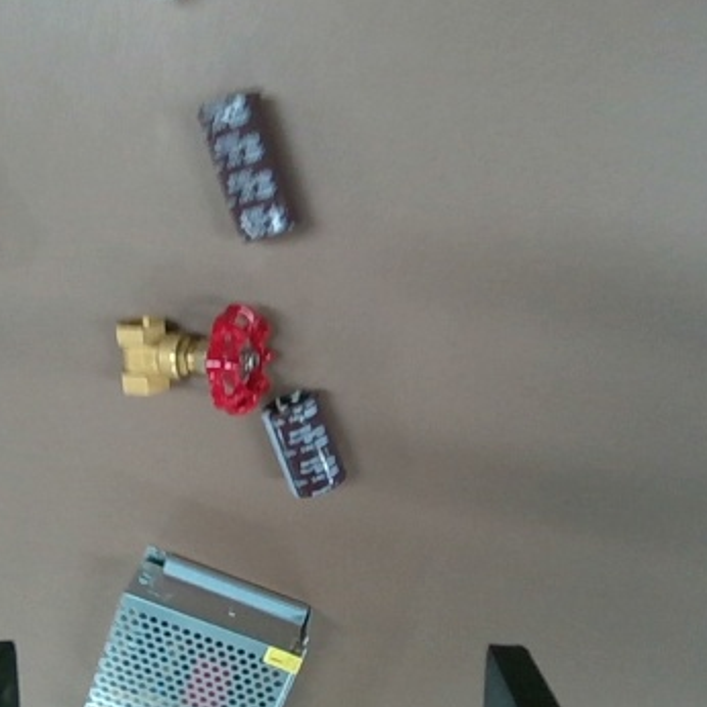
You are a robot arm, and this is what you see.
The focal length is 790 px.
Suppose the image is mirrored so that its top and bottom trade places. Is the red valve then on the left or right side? left
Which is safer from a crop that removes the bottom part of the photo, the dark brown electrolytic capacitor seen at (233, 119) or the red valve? the dark brown electrolytic capacitor
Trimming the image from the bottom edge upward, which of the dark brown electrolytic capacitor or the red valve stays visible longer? the dark brown electrolytic capacitor
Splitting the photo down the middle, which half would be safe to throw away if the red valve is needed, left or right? right
